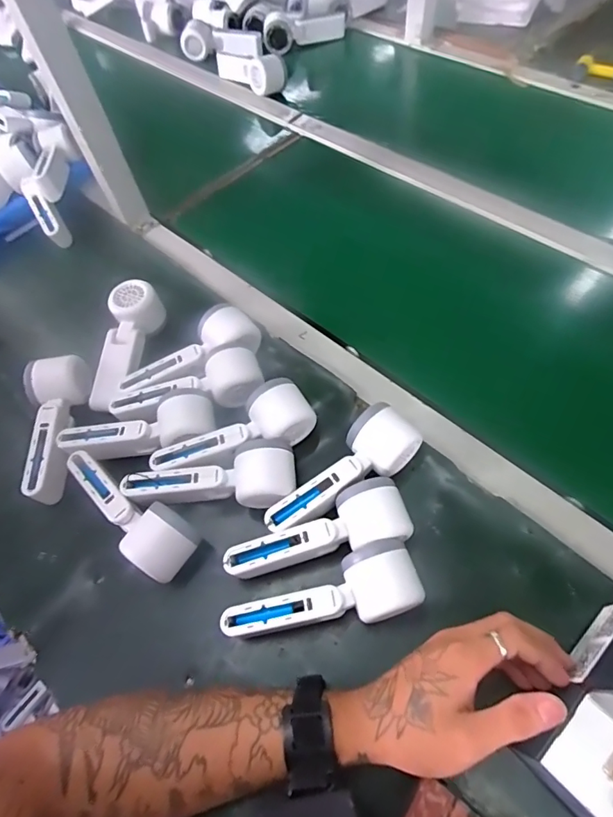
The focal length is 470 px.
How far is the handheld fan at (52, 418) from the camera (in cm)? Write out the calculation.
Opposite edges: (58, 356), (54, 504)
True size ≈ 16.4 cm
Apparent size = sqrt((58 - 54)^2 + (504 - 356)^2) = 148 px
Depth = focal length * true size / apparent size = 470 * 16.4 / 148 = 52.1 cm
